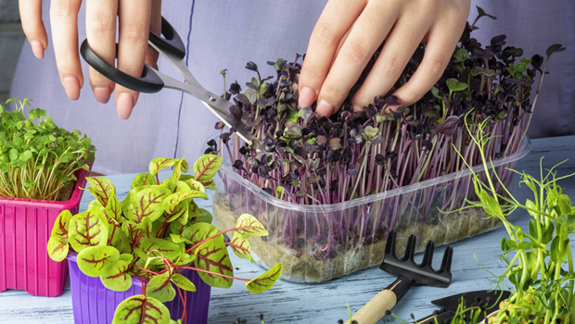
> longest dimension the clear plastic container
Around 209 mm long.
> Please report the distance between the lens and the clear plastic container.
497 mm or so.
> How far is the scissors from me, looking through this camera?
Roughly 480 mm.
